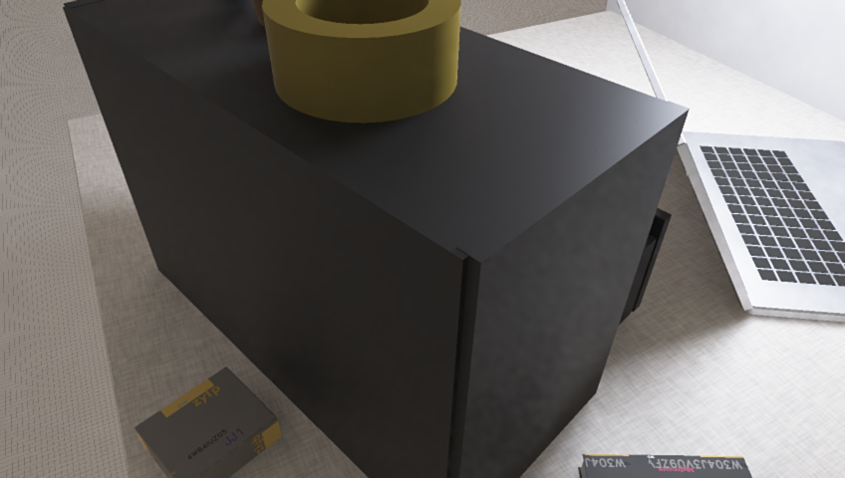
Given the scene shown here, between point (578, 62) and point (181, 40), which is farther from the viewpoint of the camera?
point (578, 62)

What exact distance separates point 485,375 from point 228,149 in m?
0.202

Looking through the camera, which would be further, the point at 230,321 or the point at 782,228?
the point at 782,228

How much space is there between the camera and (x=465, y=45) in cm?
42.0

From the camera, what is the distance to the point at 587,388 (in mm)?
497

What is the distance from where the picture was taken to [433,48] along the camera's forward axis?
326 millimetres

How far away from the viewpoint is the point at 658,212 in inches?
20.39

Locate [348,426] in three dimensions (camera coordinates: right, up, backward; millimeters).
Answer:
(-55, -138, -446)

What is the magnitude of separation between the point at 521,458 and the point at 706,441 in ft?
0.547

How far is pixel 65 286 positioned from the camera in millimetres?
1484

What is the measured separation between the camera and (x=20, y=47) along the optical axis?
8.414 feet

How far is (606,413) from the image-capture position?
51.4 cm

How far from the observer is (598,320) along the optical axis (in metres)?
0.423

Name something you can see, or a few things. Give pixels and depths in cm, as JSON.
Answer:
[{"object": "box", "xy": [209, 429], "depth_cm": 46.6}]

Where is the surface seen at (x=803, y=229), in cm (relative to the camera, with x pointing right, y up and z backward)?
(43.3, 1.1, -69.0)

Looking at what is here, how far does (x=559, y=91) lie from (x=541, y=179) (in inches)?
3.86

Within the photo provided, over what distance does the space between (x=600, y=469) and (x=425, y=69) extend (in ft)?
1.050

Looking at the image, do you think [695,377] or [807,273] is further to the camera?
[807,273]
